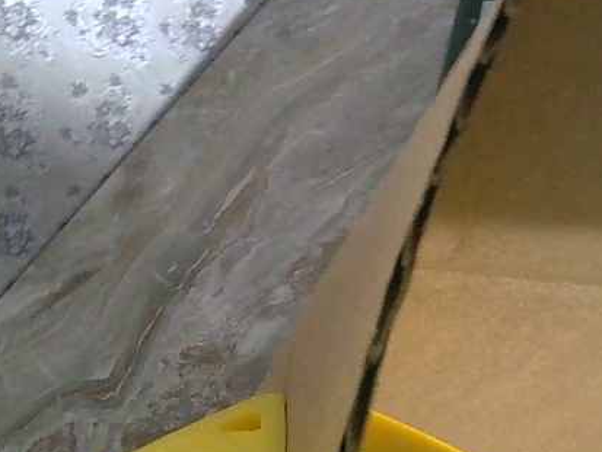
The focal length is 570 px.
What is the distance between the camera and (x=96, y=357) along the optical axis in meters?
0.409

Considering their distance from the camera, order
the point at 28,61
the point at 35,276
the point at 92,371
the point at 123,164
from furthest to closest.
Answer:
the point at 123,164
the point at 35,276
the point at 92,371
the point at 28,61

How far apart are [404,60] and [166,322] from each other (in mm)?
277

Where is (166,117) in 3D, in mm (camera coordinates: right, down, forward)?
(-117, -95, 493)

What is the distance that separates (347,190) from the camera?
0.424 m

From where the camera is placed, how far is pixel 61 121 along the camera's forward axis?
421 mm

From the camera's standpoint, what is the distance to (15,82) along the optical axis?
0.376 meters

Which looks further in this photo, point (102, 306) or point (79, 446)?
point (102, 306)

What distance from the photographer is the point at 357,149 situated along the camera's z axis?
0.437m

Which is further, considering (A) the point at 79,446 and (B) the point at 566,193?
(A) the point at 79,446

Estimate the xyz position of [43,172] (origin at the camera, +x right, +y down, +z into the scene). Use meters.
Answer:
(-0.198, -0.041, 0.429)

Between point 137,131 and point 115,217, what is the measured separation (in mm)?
80

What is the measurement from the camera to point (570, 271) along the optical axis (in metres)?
0.114

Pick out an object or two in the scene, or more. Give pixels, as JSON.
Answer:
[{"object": "thin cardboard wall", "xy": [389, 255]}]

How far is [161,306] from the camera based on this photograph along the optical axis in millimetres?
416

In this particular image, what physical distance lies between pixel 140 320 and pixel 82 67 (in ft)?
0.625

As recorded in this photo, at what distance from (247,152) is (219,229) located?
0.069 meters

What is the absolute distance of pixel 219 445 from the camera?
0.241 feet
